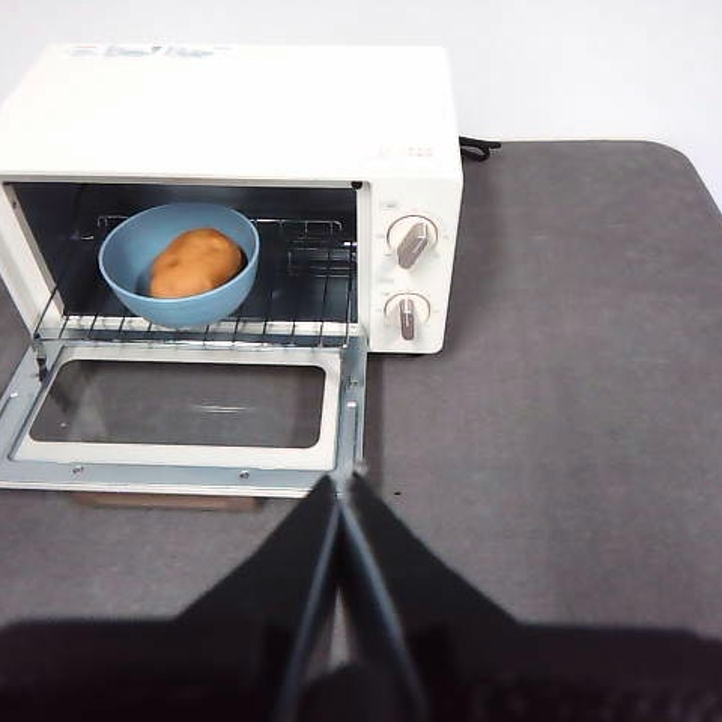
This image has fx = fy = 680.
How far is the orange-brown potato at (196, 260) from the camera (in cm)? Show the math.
Real size ≈ 7.2 cm
Edges: (150, 272), (239, 250)
Size in the image = √((239 − 150)² + (272 − 250)²) = 92 px
Distance from the camera = focal length × real size / size in the image = 680 × 7.2 / 92 = 53.2 cm
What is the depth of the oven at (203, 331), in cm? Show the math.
Real size ≈ 38.1 cm
Edges: (201, 493), (208, 46)
Size in the image = √((208 − 201)² + (493 − 46)²) = 447 px
Distance from the camera = focal length × real size / size in the image = 680 × 38.1 / 447 = 58.0 cm
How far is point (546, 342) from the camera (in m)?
0.641
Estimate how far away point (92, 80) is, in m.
0.554
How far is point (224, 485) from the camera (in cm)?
50.3
